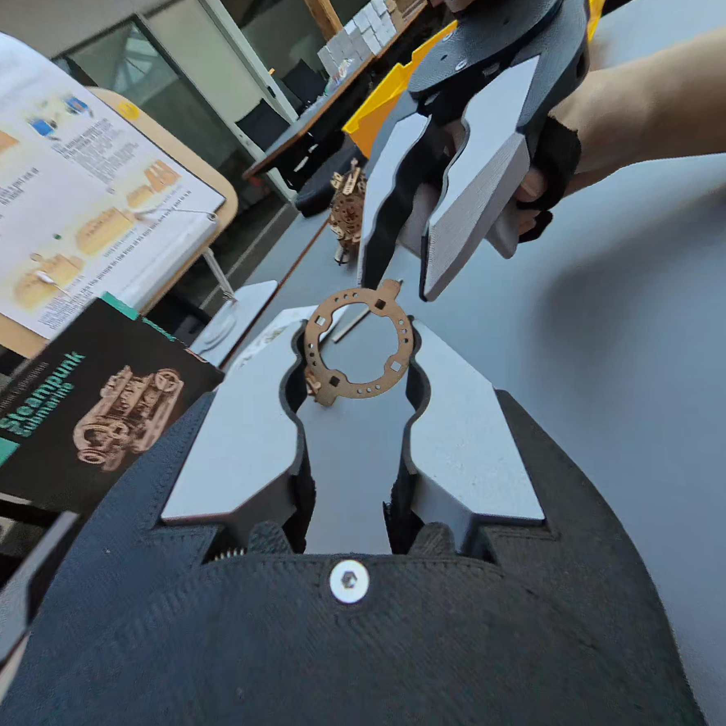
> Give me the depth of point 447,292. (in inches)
It's roughly 11.4 in from the lens.
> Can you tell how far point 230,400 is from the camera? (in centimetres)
Roughly 9.1 cm.
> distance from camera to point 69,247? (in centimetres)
Close to 38.5 cm.
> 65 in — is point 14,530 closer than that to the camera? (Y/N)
N.
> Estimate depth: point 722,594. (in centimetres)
About 11.7 cm.
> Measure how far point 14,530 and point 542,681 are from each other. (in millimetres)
Approximately 4583 mm.
